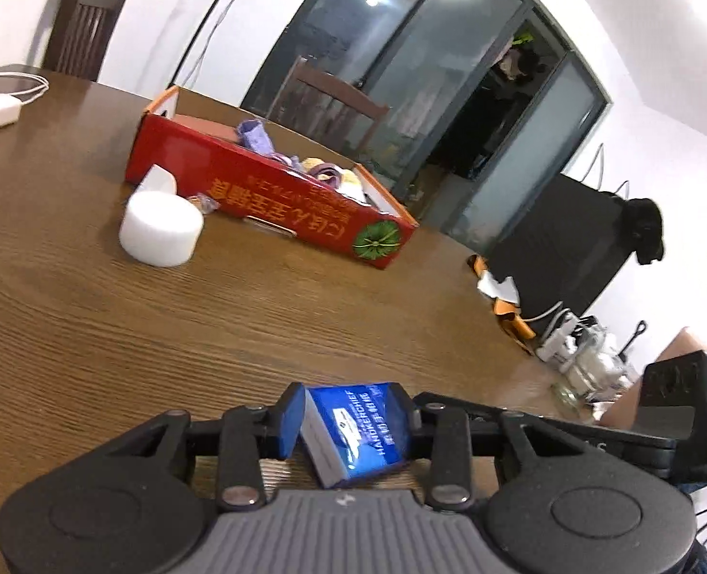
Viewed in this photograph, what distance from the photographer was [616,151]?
234.5 centimetres

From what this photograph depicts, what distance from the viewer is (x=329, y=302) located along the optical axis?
0.319m

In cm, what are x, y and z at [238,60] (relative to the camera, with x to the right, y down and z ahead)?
(-59.7, -120.0, 154.8)

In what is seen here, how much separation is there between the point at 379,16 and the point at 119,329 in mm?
2225

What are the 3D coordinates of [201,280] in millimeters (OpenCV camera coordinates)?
(-109, -6, 242)

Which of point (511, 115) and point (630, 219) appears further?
point (511, 115)

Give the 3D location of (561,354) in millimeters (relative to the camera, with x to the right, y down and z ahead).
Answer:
(379, 118, 567)

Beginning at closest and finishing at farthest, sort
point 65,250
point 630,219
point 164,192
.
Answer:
1. point 65,250
2. point 164,192
3. point 630,219

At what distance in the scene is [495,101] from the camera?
7.899 feet

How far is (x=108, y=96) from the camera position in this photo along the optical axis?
0.445 m

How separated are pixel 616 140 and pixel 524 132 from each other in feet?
3.497

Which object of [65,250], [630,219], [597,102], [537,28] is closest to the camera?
[65,250]

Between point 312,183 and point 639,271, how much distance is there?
278.4cm

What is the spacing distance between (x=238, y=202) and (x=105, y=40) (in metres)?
0.961

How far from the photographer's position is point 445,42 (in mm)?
1828

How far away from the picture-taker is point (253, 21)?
143.0 centimetres

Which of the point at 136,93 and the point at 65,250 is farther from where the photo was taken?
the point at 136,93

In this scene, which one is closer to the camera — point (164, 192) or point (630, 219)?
point (164, 192)

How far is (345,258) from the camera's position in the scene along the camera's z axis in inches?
16.50

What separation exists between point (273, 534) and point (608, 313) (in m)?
2.908

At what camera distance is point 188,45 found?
129.7 centimetres

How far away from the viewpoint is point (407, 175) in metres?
2.326

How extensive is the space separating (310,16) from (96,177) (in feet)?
6.362
